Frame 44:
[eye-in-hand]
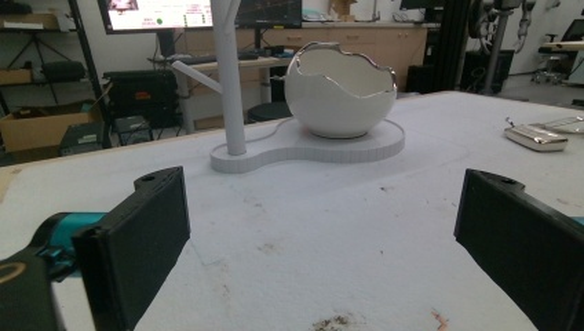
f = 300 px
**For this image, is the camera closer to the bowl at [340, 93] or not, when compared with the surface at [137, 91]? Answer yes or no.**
yes

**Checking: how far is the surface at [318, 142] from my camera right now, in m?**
0.35 m

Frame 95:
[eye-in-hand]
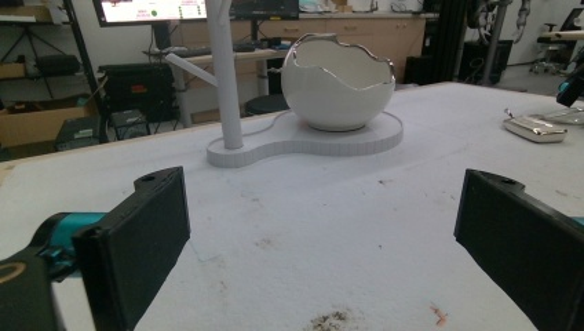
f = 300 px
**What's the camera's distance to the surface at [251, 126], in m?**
0.39 m

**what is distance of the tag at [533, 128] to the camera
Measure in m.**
0.36 m

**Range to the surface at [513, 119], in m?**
0.40 m

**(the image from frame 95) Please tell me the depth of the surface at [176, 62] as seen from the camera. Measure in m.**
0.27 m

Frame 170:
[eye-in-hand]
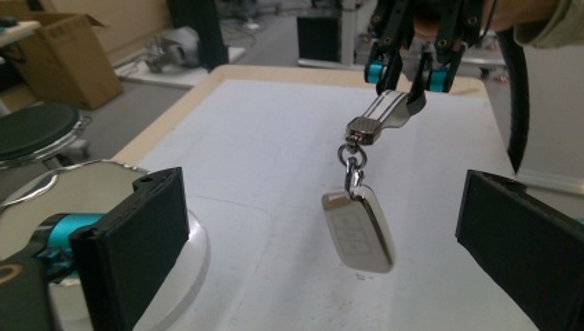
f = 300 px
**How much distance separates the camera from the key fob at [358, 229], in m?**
0.19 m

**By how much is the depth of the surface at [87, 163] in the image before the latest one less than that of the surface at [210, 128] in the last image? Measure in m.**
0.17 m

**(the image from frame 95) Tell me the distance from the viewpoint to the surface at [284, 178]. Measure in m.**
0.28 m

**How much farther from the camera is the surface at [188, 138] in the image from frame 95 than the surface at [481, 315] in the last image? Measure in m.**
0.14 m

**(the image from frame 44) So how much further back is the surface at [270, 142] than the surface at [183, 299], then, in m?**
0.19 m

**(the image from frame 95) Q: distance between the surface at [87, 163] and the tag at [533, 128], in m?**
0.52 m

